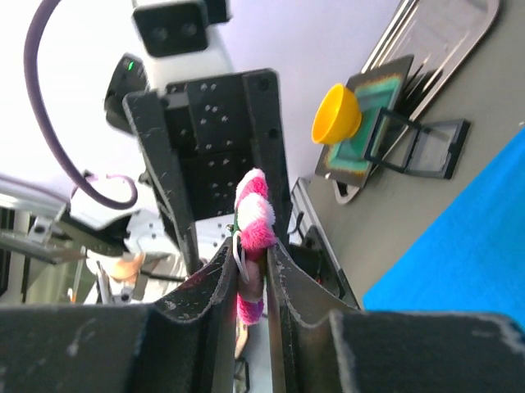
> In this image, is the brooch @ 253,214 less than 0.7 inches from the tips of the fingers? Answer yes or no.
no
